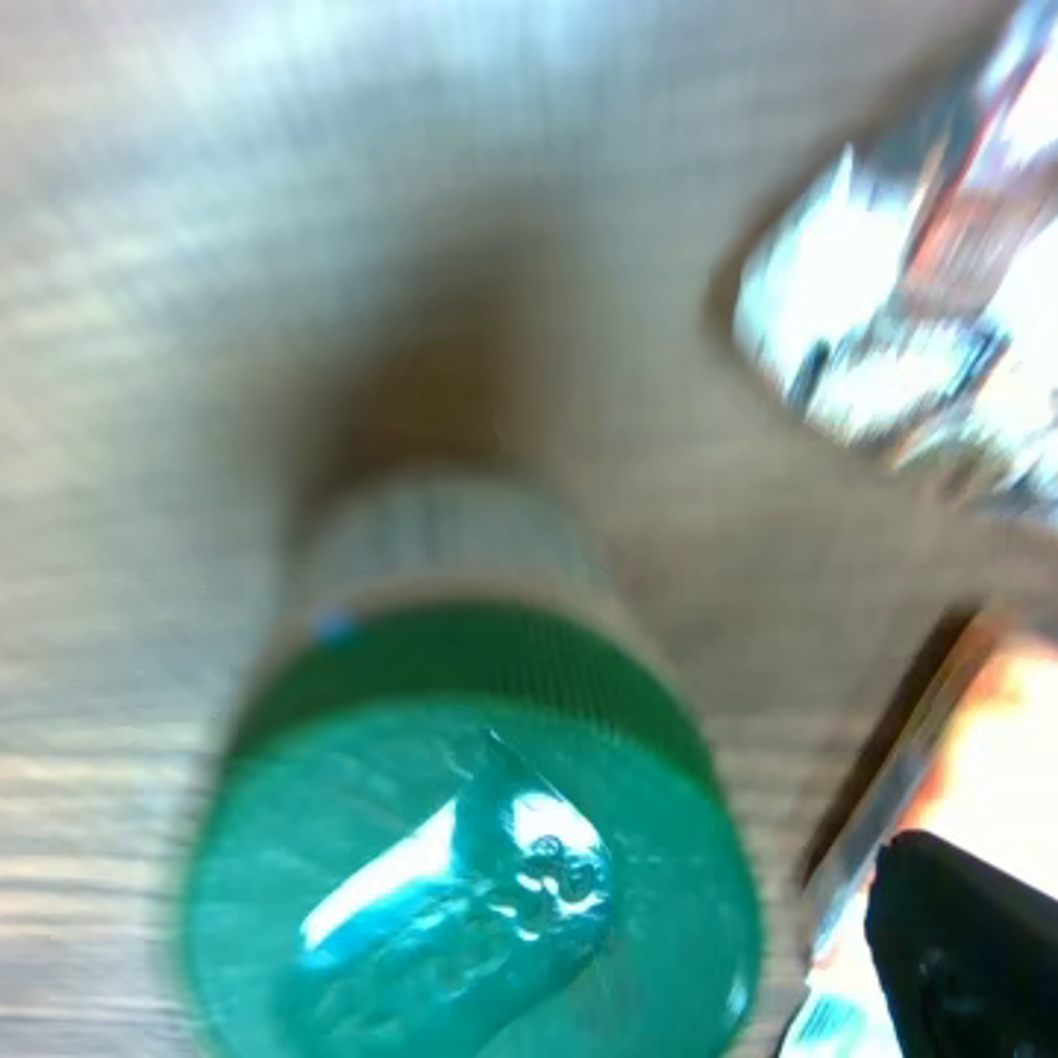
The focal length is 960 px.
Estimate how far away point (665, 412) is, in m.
0.169
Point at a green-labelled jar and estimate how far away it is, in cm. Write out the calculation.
Location: (468, 880)
Edge pixels: (224, 765), (709, 765)
Apparent size = 709 − 224 = 485 px
Real size ≈ 5.1 cm
Distance from the camera = focal length × real size / apparent size = 960 × 5.1 / 485 = 10.1 cm
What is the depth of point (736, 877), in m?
0.101
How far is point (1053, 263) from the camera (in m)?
0.125
